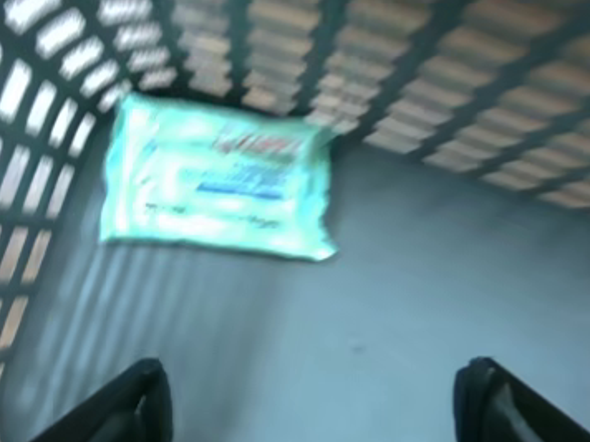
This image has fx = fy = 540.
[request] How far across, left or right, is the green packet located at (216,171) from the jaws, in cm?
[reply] 5.4 centimeters to the left.
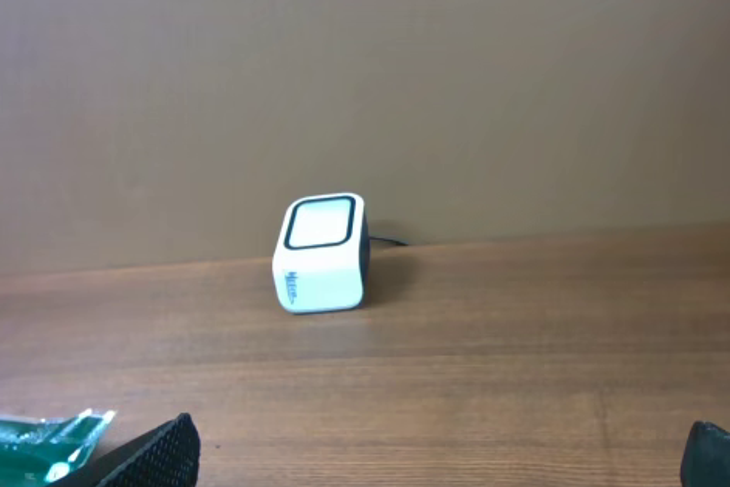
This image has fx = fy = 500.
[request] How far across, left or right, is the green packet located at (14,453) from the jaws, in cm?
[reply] 30.2 centimeters to the left.
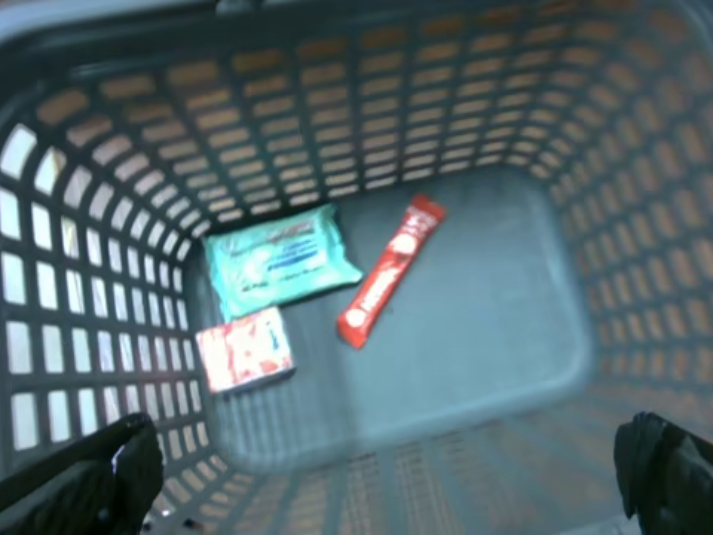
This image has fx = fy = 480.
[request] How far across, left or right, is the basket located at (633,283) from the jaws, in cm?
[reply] 19.0 centimeters to the right.
